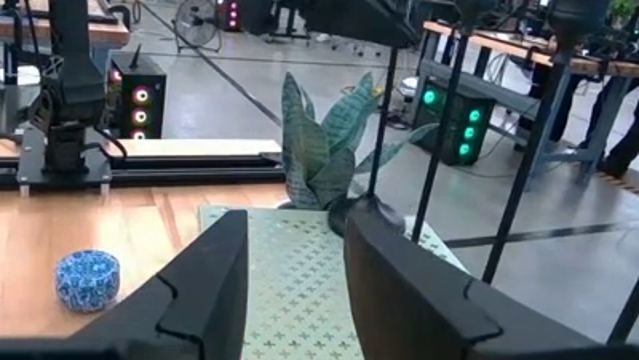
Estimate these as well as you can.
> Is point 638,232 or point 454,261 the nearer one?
Point 454,261 is nearer the lens.
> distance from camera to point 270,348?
Point 270,348 sits about 1.0 feet away.
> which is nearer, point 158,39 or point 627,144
Point 627,144 is closer to the camera.
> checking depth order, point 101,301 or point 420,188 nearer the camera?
Point 101,301 is nearer the lens.
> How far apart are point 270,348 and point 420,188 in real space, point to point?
About 9.5 feet, straight-line.
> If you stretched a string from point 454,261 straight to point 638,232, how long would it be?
Straight line: 10.5 feet.
